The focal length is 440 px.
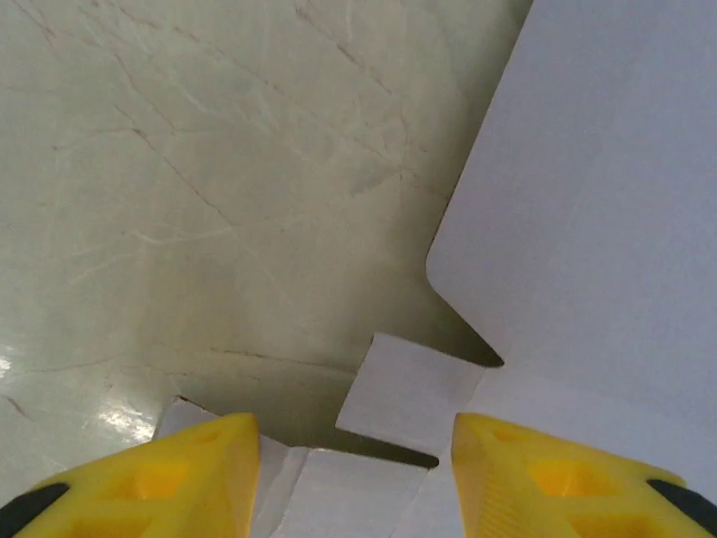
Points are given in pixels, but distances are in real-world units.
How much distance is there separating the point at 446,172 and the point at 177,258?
6.3cm

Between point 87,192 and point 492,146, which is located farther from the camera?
point 492,146

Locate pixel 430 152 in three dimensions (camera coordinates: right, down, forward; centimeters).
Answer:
(1.8, -2.7, 10.0)

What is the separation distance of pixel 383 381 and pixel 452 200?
50 millimetres

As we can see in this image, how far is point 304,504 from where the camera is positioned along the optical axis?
0.400 ft

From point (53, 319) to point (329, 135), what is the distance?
68 millimetres

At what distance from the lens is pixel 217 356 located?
0.101m

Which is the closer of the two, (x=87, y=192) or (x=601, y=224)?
(x=87, y=192)

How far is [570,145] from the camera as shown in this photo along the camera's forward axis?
110 millimetres

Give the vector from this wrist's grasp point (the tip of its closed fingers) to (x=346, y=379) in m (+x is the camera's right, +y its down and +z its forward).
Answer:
(-0.002, -0.007, 0.020)

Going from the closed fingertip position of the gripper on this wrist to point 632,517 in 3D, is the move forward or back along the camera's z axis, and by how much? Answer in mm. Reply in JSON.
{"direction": "back", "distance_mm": 35}

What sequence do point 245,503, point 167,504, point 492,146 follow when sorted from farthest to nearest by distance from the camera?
1. point 492,146
2. point 245,503
3. point 167,504

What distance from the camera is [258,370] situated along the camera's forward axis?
105 mm

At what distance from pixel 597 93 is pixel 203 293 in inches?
4.16

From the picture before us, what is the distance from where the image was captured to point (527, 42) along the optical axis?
9.5 cm

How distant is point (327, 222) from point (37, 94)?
2.28 inches

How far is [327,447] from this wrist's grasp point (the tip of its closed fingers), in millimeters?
30

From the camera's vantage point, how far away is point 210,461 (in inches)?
2.74

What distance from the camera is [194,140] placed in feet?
0.281

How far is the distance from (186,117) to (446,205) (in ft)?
0.196

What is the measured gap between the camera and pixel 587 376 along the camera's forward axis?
133 millimetres

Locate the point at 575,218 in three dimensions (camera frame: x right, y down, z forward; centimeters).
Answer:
(5.9, -1.4, 11.6)

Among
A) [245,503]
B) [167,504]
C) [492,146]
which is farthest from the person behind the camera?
[492,146]

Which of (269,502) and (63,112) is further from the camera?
(269,502)

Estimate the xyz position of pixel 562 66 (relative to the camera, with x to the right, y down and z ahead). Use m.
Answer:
(0.049, -0.048, 0.102)

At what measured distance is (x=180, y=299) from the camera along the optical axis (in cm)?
9.5

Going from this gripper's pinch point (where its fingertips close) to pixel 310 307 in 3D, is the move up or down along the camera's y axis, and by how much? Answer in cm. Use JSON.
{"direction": "up", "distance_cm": 2.6}
